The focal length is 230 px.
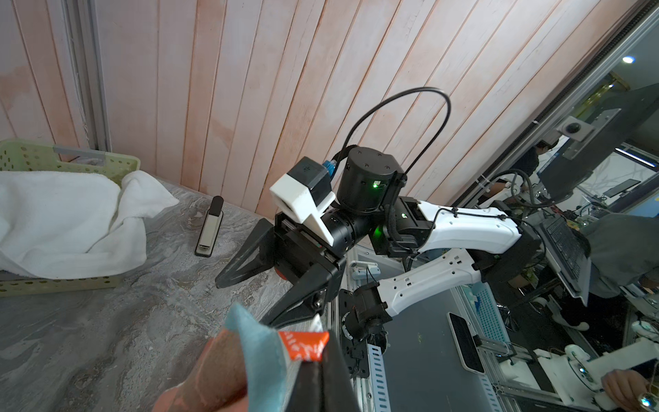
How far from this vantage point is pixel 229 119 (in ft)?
2.028

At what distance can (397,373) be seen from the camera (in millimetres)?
566

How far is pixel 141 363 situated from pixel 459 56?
85.5 cm

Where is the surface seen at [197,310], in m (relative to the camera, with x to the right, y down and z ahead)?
(-0.255, 0.187, 0.469)

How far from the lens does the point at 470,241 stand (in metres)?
0.388

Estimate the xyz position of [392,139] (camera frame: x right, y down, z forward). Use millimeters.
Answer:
(196, -191, 652)

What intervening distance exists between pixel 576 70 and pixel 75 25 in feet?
3.619

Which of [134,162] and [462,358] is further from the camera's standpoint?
[462,358]

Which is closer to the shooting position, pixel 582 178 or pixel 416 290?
pixel 416 290

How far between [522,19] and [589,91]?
0.733 ft

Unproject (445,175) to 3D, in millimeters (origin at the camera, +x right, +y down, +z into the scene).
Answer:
(380, -104, 715)

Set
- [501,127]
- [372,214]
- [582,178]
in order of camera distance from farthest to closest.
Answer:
[501,127] > [582,178] > [372,214]

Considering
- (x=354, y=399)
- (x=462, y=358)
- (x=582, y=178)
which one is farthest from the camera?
(x=462, y=358)

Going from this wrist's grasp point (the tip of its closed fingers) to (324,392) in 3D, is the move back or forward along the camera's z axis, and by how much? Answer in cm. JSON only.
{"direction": "back", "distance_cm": 2.9}

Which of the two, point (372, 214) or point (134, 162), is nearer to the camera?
point (372, 214)

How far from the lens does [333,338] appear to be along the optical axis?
0.089 m

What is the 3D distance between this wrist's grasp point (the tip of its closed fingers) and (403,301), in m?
0.434

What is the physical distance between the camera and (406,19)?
500mm

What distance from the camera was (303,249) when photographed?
0.244 meters

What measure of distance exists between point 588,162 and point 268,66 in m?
0.766

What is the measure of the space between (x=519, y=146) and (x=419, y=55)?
1.156ft

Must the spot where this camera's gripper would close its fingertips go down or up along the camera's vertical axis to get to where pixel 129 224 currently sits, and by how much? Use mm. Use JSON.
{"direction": "up", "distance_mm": 30}

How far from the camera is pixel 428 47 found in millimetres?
527

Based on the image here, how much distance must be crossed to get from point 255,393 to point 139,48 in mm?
719

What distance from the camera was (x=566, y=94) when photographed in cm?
54.5

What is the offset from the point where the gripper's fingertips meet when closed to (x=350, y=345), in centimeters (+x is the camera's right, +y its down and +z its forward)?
(6.8, 24.9, 45.8)

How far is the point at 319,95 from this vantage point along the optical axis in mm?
586
